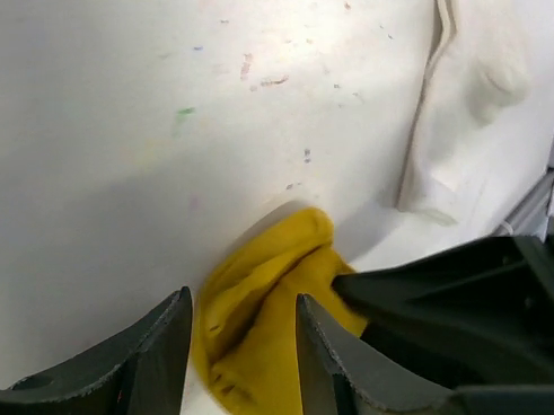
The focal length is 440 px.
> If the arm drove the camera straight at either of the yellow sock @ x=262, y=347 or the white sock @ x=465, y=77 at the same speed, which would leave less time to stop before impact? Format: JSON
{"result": "the yellow sock"}
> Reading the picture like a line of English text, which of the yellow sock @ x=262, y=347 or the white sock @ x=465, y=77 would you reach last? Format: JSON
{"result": "the white sock"}
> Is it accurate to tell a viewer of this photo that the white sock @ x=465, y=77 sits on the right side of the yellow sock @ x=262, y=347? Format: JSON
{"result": "yes"}
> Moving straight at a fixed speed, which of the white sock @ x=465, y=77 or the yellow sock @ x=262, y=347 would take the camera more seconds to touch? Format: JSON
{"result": "the white sock"}
